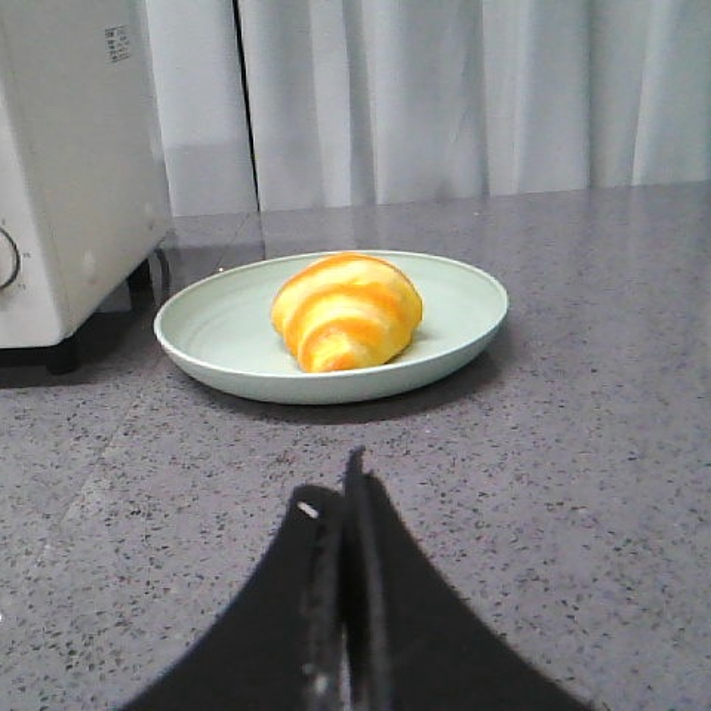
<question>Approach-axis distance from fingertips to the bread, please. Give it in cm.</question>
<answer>Roughly 24.9 centimeters ahead of the tips.</answer>
